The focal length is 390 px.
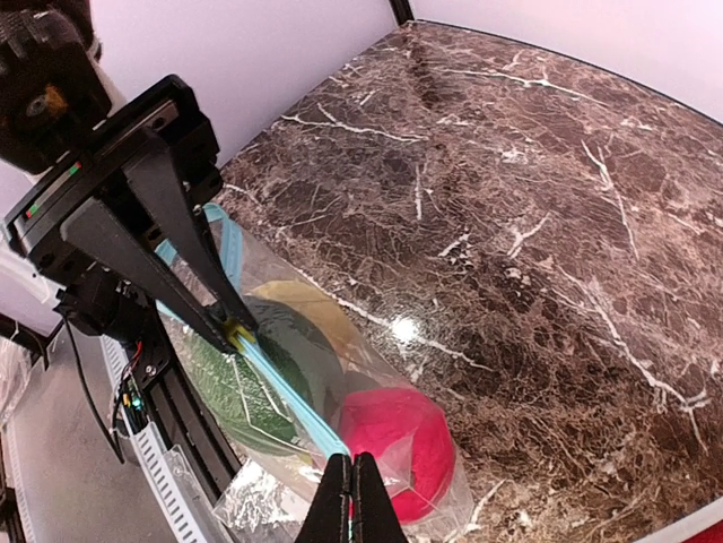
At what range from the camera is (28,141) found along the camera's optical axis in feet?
0.25

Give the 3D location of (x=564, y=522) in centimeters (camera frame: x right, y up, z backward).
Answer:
(17.0, -19.9, -23.2)

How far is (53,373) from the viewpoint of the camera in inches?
21.39

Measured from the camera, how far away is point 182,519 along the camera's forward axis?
33.9 centimetres

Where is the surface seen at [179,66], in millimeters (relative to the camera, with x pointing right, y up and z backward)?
(-279, 334, -526)

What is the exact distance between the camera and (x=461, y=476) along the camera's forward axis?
282 mm

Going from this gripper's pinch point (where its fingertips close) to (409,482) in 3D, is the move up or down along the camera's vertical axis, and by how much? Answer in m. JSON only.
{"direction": "down", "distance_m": 0.041}

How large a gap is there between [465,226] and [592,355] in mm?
186

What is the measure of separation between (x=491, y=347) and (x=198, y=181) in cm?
27.7

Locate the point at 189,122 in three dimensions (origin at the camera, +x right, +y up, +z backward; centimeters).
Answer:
(-7.0, 6.5, -15.0)

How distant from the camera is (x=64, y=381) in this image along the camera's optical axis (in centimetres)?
52.0

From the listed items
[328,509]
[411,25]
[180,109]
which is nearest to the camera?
[328,509]

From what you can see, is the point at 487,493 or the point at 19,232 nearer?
the point at 19,232

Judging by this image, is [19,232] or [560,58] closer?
[19,232]

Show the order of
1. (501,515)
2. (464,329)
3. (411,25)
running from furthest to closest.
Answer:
(411,25) → (464,329) → (501,515)

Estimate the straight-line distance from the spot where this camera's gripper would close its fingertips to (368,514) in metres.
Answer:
0.03

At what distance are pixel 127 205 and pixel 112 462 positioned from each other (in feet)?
1.47

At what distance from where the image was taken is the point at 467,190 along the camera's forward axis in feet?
1.38

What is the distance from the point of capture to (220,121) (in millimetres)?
628

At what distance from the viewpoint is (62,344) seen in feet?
1.87

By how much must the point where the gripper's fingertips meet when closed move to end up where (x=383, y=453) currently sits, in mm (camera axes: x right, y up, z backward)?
(14, -26, -61)

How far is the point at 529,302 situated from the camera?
1.099ft

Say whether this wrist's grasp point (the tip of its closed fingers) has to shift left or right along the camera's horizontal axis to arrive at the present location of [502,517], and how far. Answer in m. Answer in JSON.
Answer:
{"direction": "right", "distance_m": 0.122}

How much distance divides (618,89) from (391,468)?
556 mm

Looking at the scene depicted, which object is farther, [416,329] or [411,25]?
[411,25]

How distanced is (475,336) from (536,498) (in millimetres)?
156

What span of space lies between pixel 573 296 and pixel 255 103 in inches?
23.82
